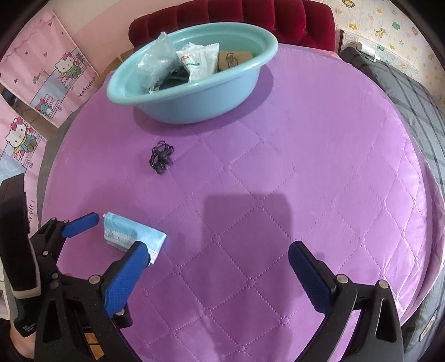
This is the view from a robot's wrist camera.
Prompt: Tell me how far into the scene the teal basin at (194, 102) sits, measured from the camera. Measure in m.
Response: Around 0.178 m.

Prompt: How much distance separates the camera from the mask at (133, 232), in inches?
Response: That's 6.7 in.

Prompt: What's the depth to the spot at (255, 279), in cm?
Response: It's about 15.8 cm away.

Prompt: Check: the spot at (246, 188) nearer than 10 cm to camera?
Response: no

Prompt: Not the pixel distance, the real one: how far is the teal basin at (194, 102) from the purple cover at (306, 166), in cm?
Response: I get 15.1 cm.

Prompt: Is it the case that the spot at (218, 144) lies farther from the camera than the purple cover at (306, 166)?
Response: yes

